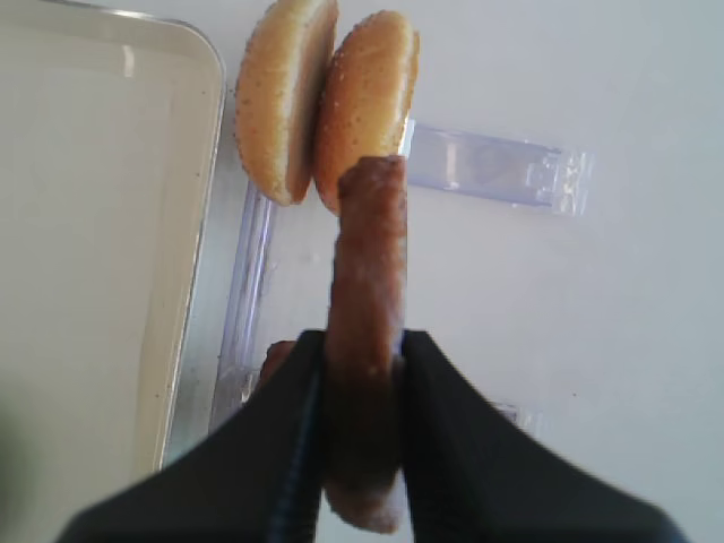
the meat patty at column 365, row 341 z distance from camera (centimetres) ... 9.7
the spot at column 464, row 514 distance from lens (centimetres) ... 5.7
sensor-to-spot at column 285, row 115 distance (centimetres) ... 20.4
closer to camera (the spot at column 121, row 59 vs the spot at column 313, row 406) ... spot at column 313, row 406
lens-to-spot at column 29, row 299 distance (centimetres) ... 29.5
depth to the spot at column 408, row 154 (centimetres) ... 29.8
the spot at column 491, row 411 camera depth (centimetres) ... 8.6
